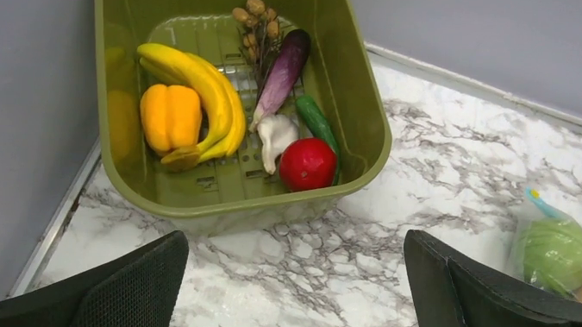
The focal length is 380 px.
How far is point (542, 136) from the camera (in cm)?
63.9
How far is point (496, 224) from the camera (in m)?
0.563
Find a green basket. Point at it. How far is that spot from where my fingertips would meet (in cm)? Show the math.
Where the fingertips would meet: pixel (295, 238), depth ≈ 14.9 cm
Green basket: pixel (365, 144), depth ≈ 43.5 cm
Ahead = object depth − fingertip depth = 43.5 − 14.9 = 28.6 cm
Right of the fingertips ≈ 6.7 cm
Down from the fingertips ≈ -7.3 cm
Distance = √(ahead² + right² + down²) = √(28.6² + 6.7² + (-7.3)²) = 30.3 cm
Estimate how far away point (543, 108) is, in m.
0.659
